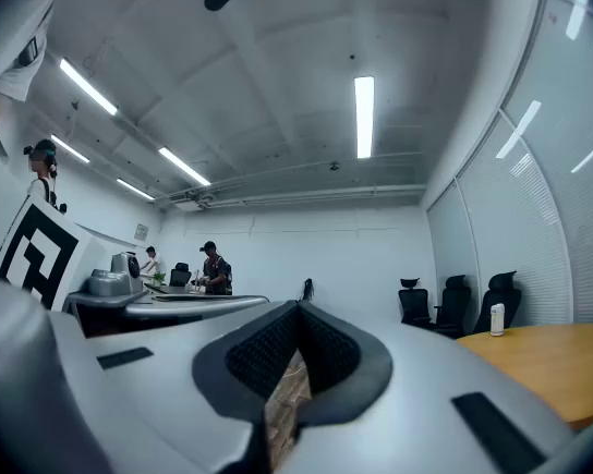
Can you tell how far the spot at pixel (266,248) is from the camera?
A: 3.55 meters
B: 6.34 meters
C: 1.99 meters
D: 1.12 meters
A
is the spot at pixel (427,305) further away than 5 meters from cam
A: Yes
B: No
B
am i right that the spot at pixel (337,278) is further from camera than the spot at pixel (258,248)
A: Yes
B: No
B
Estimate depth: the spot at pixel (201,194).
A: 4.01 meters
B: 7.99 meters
A
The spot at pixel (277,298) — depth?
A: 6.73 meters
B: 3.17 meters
B
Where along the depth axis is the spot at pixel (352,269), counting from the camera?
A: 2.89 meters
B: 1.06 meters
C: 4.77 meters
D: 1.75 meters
A
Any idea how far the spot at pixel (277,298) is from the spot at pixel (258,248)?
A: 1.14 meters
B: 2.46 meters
A
